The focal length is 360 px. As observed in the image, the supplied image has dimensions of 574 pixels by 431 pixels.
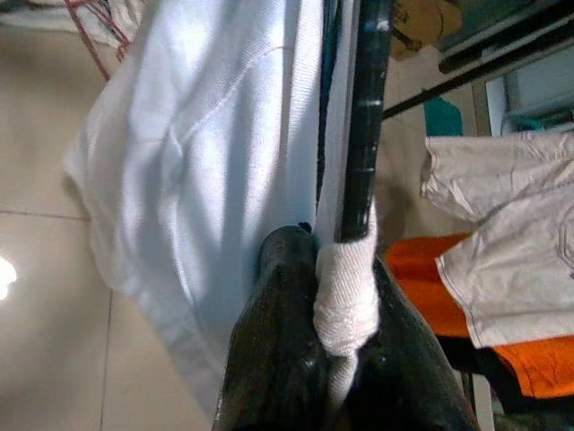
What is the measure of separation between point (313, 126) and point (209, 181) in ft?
0.120

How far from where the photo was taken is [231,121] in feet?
0.354

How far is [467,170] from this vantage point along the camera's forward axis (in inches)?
33.24

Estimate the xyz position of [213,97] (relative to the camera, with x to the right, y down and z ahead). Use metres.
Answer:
(-0.023, -0.036, 0.113)

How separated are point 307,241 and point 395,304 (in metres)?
0.026

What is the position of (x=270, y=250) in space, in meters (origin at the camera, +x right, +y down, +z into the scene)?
(-0.004, 0.009, 0.085)

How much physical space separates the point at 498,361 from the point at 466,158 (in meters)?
0.447

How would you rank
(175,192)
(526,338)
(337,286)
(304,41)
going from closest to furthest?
(337,286), (304,41), (175,192), (526,338)

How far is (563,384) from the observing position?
634 millimetres

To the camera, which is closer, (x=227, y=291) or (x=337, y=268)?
(x=337, y=268)

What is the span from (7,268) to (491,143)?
40.87 inches

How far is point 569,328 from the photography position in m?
0.610

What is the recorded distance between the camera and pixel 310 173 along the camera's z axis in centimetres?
9.7

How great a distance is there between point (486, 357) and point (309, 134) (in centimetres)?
84.3

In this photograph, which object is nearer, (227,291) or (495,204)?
(227,291)

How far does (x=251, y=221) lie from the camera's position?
10.0cm

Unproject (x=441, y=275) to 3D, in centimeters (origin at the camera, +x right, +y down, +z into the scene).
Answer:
(33.0, 13.4, 76.6)

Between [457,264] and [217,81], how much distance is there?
76.2cm

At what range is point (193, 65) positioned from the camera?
0.438 ft

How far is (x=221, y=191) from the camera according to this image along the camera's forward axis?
0.359 feet

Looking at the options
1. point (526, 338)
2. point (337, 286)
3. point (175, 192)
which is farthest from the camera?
point (526, 338)

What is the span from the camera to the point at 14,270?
0.678 meters

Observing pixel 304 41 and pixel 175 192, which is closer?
pixel 304 41
